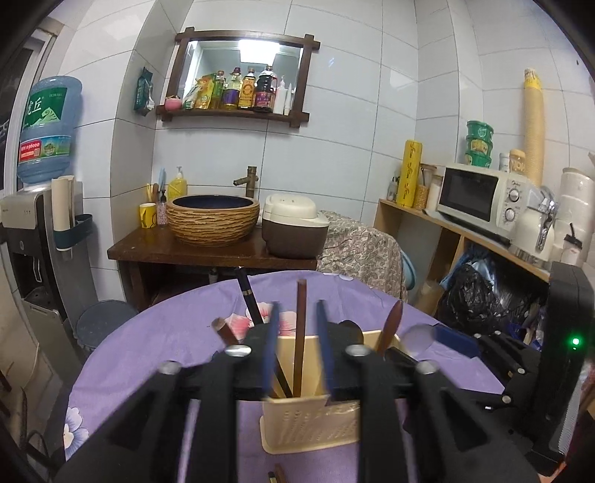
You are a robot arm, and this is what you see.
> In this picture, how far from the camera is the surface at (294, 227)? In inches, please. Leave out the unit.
27.6
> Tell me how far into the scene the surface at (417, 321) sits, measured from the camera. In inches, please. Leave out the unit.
18.6
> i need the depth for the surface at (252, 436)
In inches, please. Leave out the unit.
8.2
